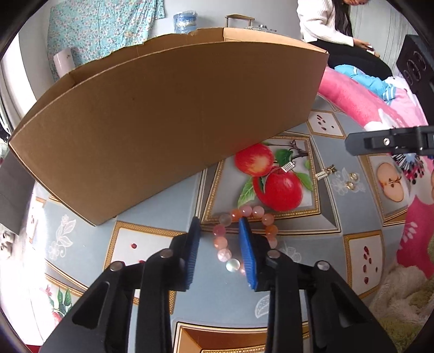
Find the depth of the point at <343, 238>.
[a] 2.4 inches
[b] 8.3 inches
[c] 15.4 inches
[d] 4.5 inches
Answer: d
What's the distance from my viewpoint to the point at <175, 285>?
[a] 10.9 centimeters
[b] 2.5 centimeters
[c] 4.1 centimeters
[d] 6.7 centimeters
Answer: d
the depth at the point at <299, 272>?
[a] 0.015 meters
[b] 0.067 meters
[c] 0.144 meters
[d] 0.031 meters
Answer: b
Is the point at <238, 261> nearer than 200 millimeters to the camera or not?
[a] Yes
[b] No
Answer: a
